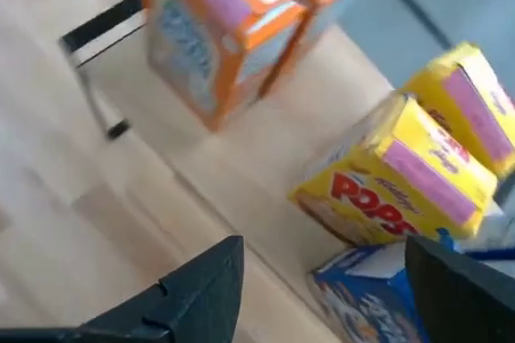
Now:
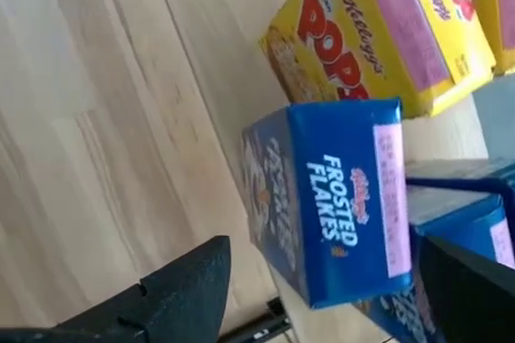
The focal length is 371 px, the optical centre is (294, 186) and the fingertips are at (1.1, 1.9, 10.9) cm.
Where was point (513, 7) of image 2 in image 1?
[486, 133]
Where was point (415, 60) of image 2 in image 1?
[452, 208]
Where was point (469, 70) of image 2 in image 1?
[485, 194]
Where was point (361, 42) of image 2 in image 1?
[398, 199]
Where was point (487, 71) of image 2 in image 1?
[494, 185]
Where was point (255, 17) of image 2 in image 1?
[273, 181]
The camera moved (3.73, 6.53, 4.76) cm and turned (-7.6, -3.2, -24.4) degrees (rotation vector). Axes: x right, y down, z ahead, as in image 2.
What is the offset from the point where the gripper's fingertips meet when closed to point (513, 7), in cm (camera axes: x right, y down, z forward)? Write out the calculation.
Same point in image 1: (486, 133)
Lens distortion: small
Corrected for the turn = (486, 133) rotated by (7.6, 3.2, 24.4) degrees = (531, 174)
Shift in y = 174 − 7 = 167 px
Pixels from centre = 174 − 186 = -12 px
Depth = (focal length × move down − pixels from centre × move ahead) ÷ shift = (371 × 6.53 − (-12) × 4.76) ÷ 167 = (2422.63 − (-57.12)) ÷ 167 = 2479.75 ÷ 167 = 14.8 cm
Right of the camera ≈ 8.8 cm
Down from the camera ≈ -7.3 cm
Offset = (right, down, depth) − fingertips = (8.8, -7.3, 14.8) − (1.1, 1.9, 10.9) = (7.7, -9.2, 3.9) cm
Would closing now pinch that exact spot? no
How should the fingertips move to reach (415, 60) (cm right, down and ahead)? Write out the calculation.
Same point in image 1: (452, 208)
Lens distortion: small
Corrected for the turn = (452, 208) rotated by (7.6, 3.2, 24.4) degrees = (461, 229)
Shift in y = 229 − 60 = 169 px
Pixels from centre = 229 − 186 = 43 px
Depth = (focal length × move down − pixels from centre × move ahead) ÷ shift = (371 × 6.53 − 43 × 4.76) ÷ 169 = (2422.63 − 204.68) ÷ 169 = 2217.95 ÷ 169 = 13.1 cm
Right of the camera = (x − centre x) × depth ÷ focal length = (415 − 294) × 13.1 ÷ 371 = 4.3 cm
Down from the camera = (y − centre y) × depth ÷ focal length = (60 − 186) × 13.1 ÷ 371 = -4.4 cm
Offset = (right, down, depth) − fingertips = (4.3, -4.4, 13.1) − (1.1, 1.9, 10.9) = (3.2, -6.3, 2.2) cm
Would closing now pinch that exact spot? no
